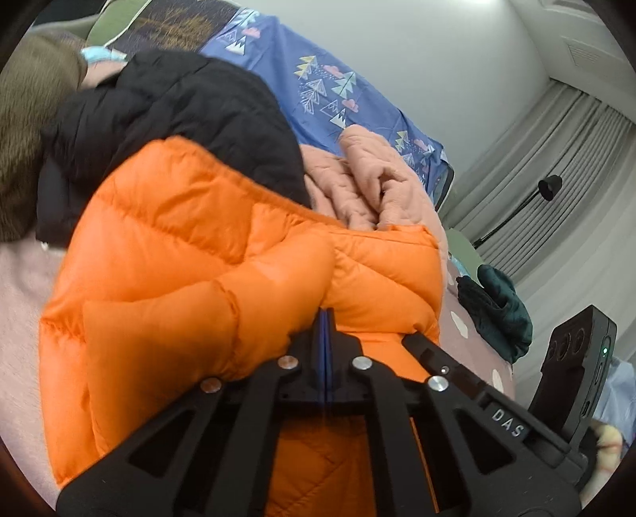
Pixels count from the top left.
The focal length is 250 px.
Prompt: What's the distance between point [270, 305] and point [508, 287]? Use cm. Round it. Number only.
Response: 79

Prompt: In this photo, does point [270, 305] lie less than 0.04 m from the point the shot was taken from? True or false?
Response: False

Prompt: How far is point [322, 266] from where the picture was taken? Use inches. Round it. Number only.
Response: 5

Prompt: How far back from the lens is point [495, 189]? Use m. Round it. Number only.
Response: 1.28

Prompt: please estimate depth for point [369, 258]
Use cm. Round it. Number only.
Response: 14

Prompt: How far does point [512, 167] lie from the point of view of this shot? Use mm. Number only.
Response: 1182

